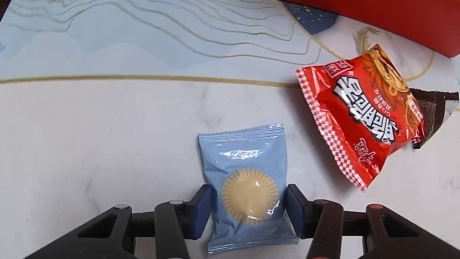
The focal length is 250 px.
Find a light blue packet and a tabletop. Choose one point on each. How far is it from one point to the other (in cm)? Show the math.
Light blue packet: at (246, 192), depth ~ 14.4 cm
Tabletop: at (84, 149), depth ~ 15.7 cm
Gap in the image plane ~ 12.3 cm
Depth gap = 15.7 - 14.4 = 1.3 cm
Total distance = sqrt(gap in the image plane**2 + depth gap**2) = sqrt(12.3**2 + 1.3**2) = 12.4 cm
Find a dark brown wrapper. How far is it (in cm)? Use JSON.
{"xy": [431, 115], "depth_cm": 18.3}
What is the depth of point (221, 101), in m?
0.184
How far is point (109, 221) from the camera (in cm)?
8.2
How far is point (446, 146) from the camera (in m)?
0.220
